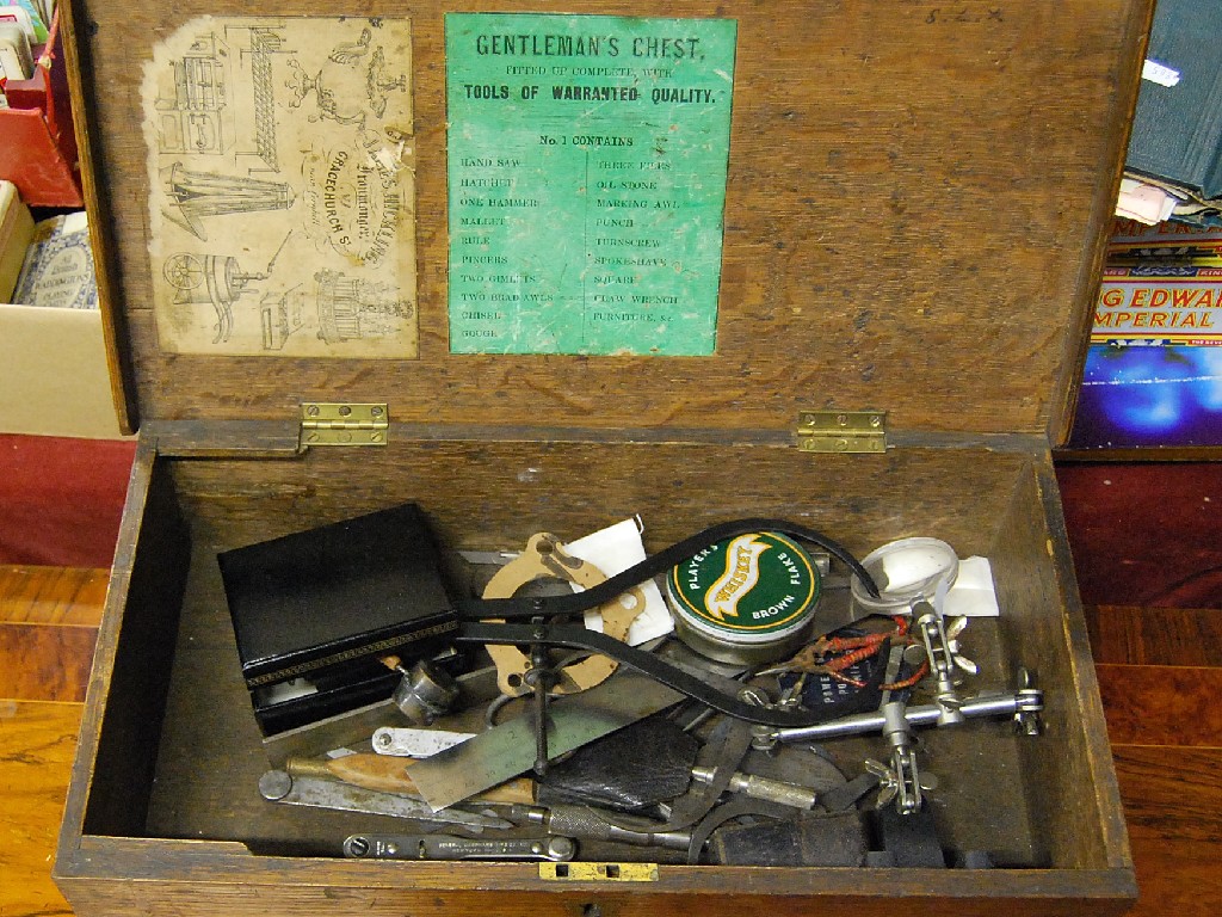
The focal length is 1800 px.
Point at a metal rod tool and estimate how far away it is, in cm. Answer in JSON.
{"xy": [456, 849], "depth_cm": 92.3}
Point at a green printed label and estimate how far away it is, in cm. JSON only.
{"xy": [586, 183], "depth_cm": 96.5}
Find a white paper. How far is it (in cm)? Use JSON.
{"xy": [615, 561], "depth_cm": 106.1}
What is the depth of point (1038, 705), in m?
0.98
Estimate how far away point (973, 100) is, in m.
0.94
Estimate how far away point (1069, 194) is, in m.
0.96
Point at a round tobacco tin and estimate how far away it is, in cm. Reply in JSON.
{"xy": [746, 598], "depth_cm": 101.0}
